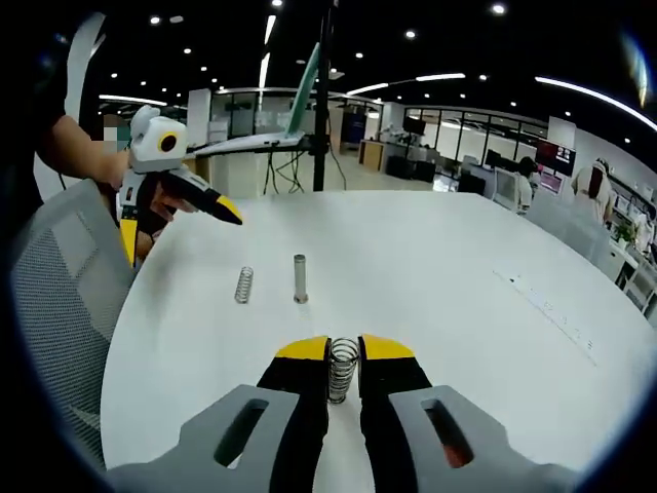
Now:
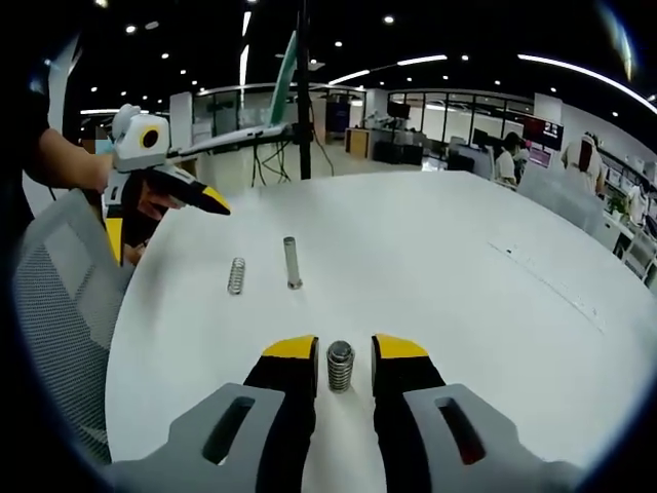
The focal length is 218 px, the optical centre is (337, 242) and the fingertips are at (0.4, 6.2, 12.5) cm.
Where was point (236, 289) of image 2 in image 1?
[242, 298]
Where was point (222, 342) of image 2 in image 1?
[226, 349]
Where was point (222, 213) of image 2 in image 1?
[234, 222]
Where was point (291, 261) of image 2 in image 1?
[299, 277]
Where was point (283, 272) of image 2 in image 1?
[291, 286]
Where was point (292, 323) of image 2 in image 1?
[296, 335]
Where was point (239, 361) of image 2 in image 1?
[243, 368]
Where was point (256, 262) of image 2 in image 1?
[263, 272]
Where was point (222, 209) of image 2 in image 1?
[234, 218]
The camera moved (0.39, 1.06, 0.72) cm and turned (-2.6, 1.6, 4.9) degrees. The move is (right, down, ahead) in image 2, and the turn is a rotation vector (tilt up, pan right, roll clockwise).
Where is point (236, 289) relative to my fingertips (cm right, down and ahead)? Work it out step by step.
Match in image 1: (242, 298)
Lens distortion: small
Without the rotation = (242, 298) rotated by (2.6, -1.6, -4.9) degrees = (241, 296)
Parallax in y = 296 - 289 = 7 px, too small to triangulate
Estimated depth ≈ 21.7 cm
Right of the camera ≈ -11.1 cm
Down from the camera ≈ 5.2 cm
Offset = (right, down, depth) - fingertips = (-11.1, 5.2, 21.7) - (0.4, 6.2, 12.5) = (-11.5, -1.0, 9.2) cm
Between the fingers? no
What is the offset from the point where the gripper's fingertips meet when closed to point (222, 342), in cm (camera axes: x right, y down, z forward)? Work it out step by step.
Match in image 1: (226, 349)
Lens distortion: too large to triangulate
Estimated depth ≈ 16.0 cm
Right of the camera ≈ -10.3 cm
Down from the camera ≈ 9.0 cm
Offset = (right, down, depth) - fingertips = (-10.3, 9.0, 16.0) - (0.4, 6.2, 12.5) = (-10.7, 2.8, 3.5) cm
Between the fingers? no
